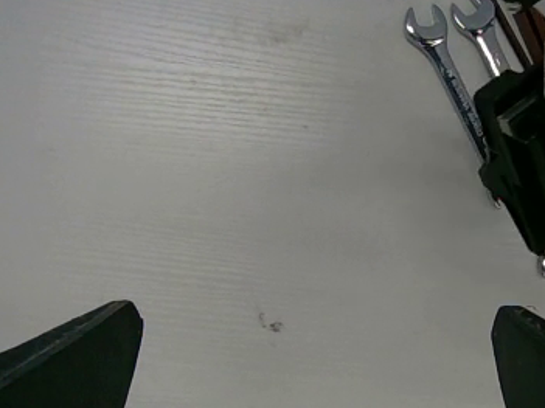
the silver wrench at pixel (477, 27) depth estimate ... 40 centimetres
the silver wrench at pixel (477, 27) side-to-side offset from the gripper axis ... 10 centimetres to the right
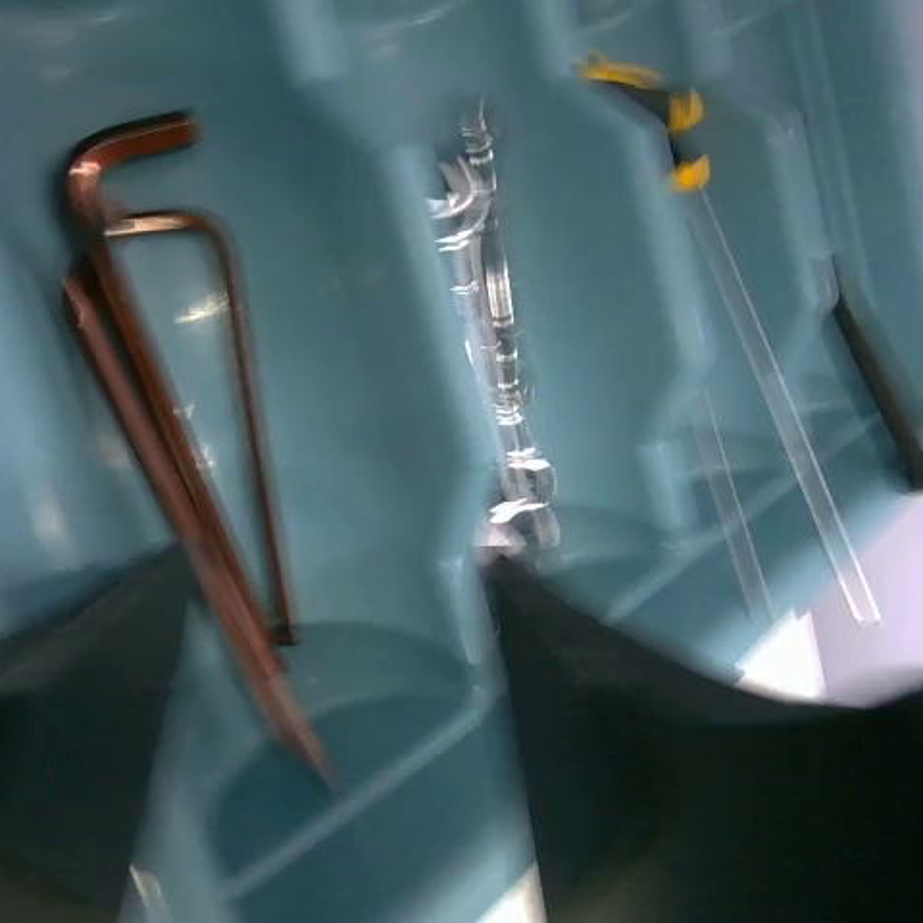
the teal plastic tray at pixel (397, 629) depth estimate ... 25 centimetres
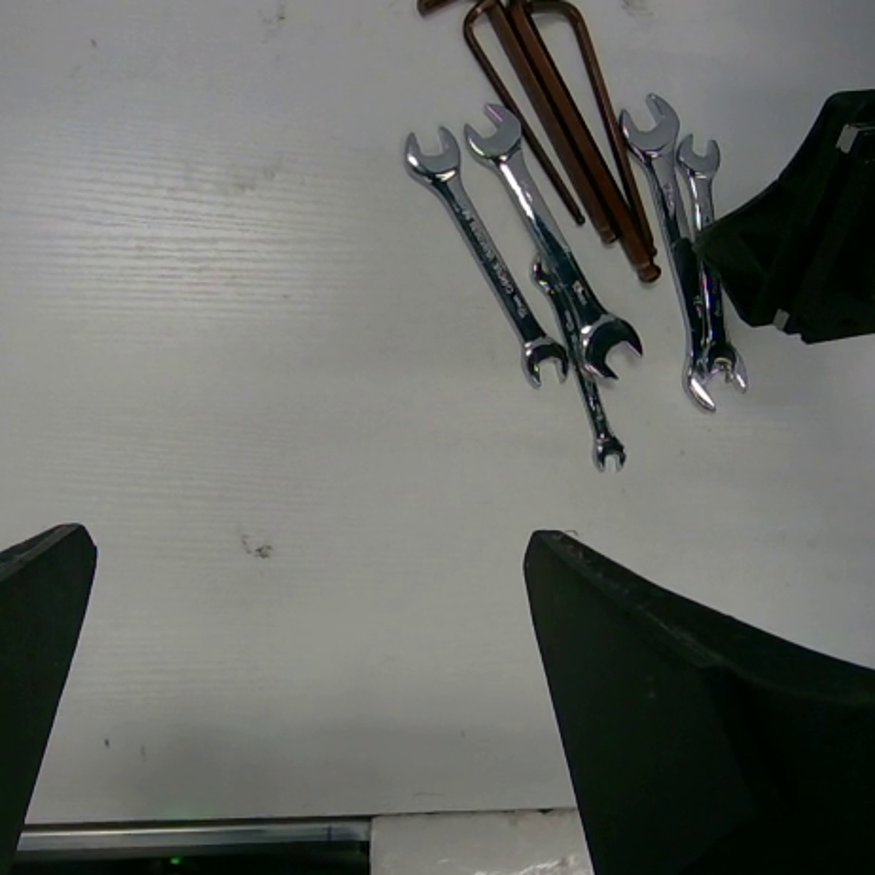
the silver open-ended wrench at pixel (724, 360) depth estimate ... 40 centimetres
